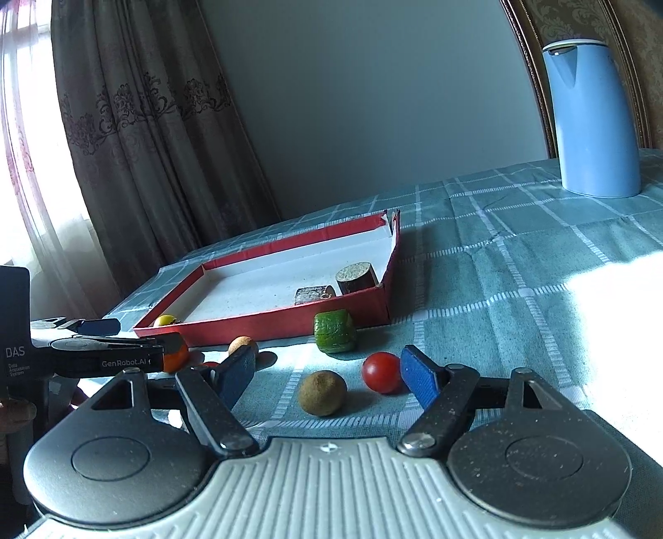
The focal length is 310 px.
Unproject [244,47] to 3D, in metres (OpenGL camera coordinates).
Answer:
(-0.389, 1.054, -1.097)

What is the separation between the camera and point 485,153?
92.4cm

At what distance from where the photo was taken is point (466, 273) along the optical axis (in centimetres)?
26.3

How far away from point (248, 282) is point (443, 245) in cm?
26.0

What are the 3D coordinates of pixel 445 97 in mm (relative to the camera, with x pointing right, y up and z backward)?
(403, 620, -890)

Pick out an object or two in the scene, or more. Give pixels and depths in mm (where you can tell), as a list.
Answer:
- red tomato (381,372): 170 mm
- green chunk (335,331): 216 mm
- brown kiwi-like fruit (323,392): 167 mm
- blue kettle (590,120)
- red tray (265,319): 260 mm

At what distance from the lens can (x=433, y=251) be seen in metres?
0.319

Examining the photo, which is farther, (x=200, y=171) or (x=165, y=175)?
(x=200, y=171)

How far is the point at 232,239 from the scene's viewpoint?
776 millimetres

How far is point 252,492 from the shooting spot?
4.3 centimetres

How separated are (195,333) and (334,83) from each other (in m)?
1.120

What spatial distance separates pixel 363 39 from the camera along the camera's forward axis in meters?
0.901

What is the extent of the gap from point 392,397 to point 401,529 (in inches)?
5.46

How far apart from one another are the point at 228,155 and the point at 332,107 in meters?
0.500

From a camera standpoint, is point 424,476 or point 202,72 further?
point 202,72

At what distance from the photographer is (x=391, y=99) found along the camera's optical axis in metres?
0.985

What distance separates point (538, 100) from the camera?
645 millimetres

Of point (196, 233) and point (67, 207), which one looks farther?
point (196, 233)
